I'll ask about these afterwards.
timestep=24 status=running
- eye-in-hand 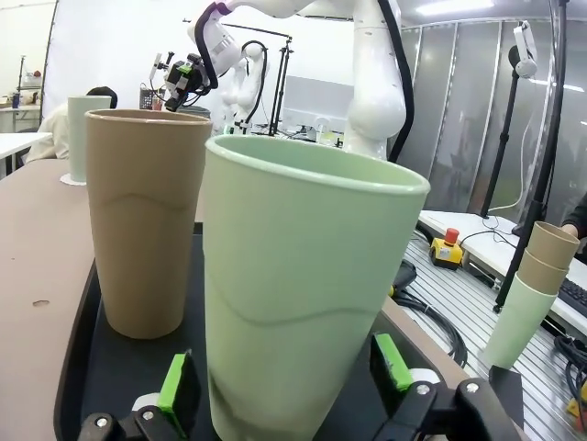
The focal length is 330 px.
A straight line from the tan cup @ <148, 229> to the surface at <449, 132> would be 3.36 m long.
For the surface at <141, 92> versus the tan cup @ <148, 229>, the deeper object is the surface at <141, 92>.
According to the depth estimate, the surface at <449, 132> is 2.94 m from the camera.
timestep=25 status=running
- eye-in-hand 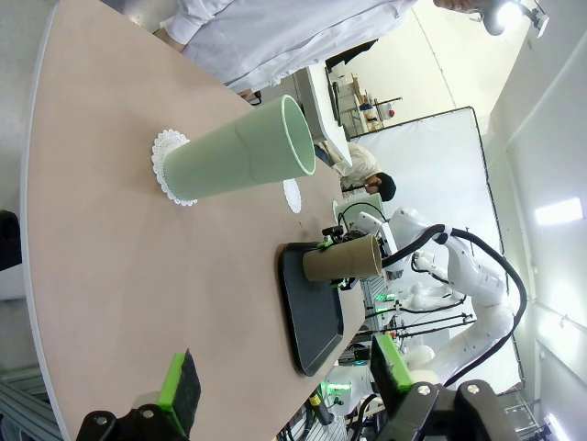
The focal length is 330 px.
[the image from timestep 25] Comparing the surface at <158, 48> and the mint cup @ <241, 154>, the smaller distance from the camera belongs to the mint cup @ <241, 154>.
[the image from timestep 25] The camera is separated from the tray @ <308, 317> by 0.67 m.
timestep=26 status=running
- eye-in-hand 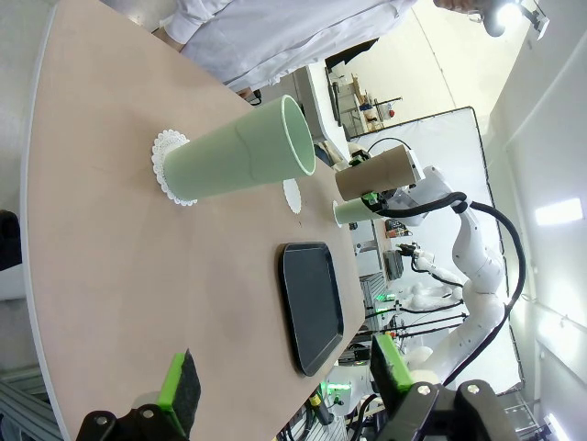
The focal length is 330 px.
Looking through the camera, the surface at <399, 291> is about 2.77 m away.
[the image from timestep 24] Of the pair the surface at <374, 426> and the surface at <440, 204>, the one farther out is the surface at <440, 204>.
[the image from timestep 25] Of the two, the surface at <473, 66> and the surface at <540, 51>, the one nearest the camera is the surface at <540, 51>.
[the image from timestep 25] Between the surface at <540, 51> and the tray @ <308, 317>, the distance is 2.75 m.
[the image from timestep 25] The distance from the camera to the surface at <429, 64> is 4.45 m.
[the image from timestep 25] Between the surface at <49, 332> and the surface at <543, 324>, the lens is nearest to the surface at <49, 332>.
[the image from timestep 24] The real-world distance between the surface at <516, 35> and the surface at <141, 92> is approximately 2.70 m.
